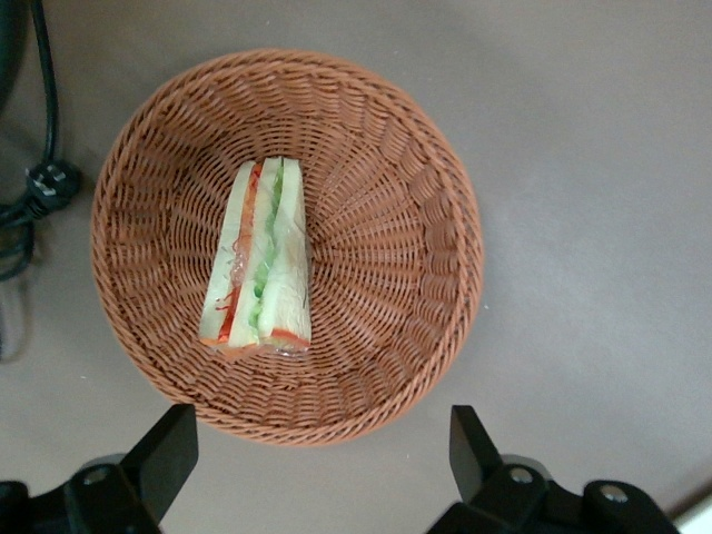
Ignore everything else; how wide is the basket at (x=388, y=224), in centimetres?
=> Around 28.9 centimetres
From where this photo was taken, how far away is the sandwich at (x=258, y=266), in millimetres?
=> Around 271 millimetres
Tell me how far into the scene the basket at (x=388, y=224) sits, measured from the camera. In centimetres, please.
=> Around 33.9 centimetres
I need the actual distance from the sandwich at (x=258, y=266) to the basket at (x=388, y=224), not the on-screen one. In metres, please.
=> Around 0.115 metres
